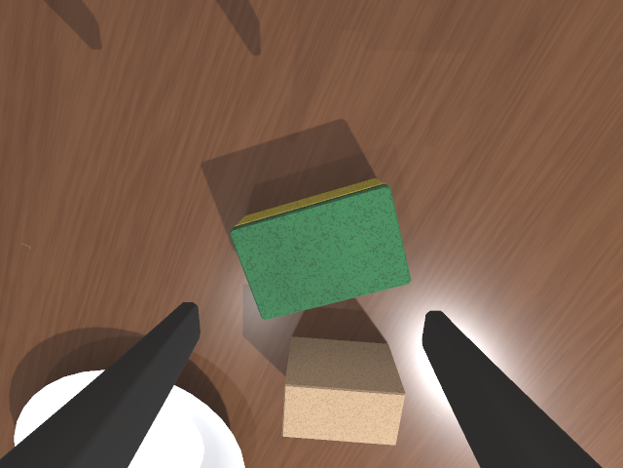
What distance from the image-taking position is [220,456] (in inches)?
9.45

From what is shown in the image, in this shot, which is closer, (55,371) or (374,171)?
(374,171)

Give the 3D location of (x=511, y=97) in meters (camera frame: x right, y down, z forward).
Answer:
(0.114, -0.077, 0.175)

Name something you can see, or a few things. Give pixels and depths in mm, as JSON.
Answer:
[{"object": "box", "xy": [342, 392], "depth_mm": 177}, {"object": "plate", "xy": [168, 437], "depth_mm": 246}, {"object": "sponge", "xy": [322, 249], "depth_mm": 167}]

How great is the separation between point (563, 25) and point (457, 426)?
0.273 meters

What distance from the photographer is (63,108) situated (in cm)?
18.3

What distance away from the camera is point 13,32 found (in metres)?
0.173

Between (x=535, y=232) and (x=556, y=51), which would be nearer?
(x=556, y=51)

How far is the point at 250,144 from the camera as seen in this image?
18.6 centimetres

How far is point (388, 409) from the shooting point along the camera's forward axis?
180 mm

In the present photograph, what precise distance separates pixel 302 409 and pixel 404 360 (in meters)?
0.086

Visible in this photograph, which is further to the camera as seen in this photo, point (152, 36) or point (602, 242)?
point (602, 242)

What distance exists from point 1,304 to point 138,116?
0.174 meters

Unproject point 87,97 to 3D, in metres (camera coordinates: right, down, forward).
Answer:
(-0.132, -0.080, 0.181)

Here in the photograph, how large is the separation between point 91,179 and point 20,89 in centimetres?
6.1

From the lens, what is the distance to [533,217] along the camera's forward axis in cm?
19.4

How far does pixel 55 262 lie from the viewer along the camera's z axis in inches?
8.30

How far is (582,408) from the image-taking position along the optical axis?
23.3 cm
